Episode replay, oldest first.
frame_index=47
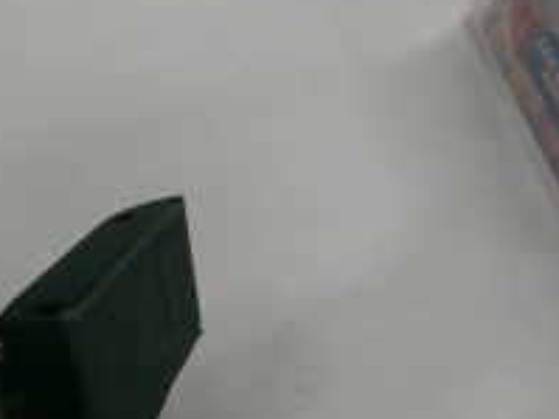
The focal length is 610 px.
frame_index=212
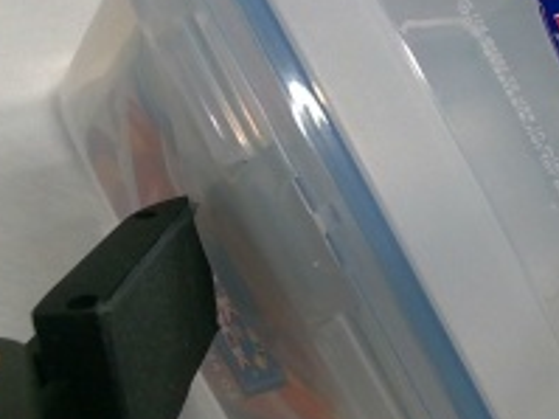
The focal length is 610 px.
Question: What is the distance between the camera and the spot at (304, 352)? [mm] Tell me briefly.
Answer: Approximately 96 millimetres.

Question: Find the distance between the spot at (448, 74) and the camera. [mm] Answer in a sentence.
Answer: The camera is 100 millimetres from the spot at (448, 74).

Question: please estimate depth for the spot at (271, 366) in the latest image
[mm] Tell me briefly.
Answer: 102 millimetres, roughly.

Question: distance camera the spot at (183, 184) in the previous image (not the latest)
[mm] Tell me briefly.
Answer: Approximately 160 millimetres.

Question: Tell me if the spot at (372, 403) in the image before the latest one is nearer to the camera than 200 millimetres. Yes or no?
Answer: Yes.

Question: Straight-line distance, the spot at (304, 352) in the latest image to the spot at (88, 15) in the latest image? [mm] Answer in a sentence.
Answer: They're about 101 millimetres apart.

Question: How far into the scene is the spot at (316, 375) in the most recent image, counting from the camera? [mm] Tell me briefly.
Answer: 96 millimetres, roughly.

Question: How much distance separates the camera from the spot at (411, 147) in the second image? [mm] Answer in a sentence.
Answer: The depth is 88 millimetres.

